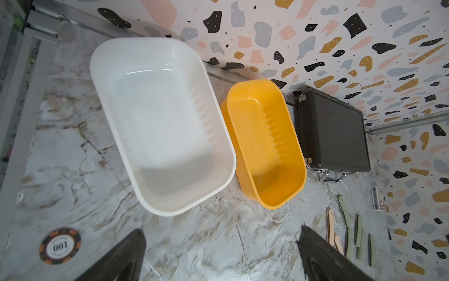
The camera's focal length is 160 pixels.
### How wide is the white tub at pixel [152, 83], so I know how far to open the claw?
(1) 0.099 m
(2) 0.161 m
2

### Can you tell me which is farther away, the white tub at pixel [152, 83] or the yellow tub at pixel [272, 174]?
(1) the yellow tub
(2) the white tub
1

